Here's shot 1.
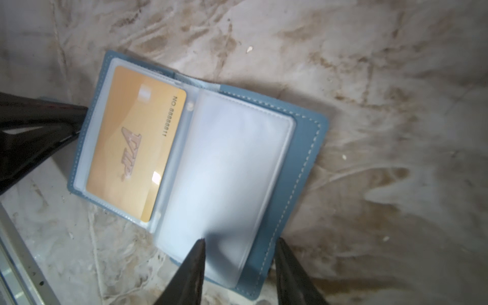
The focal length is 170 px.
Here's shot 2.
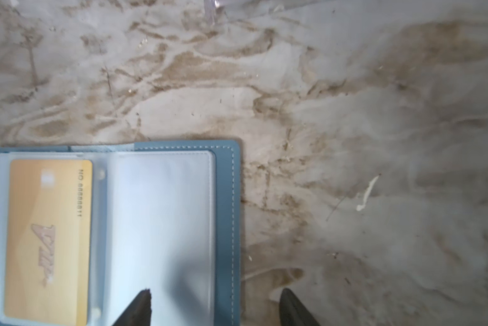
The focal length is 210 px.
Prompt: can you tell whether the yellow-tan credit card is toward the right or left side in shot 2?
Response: left

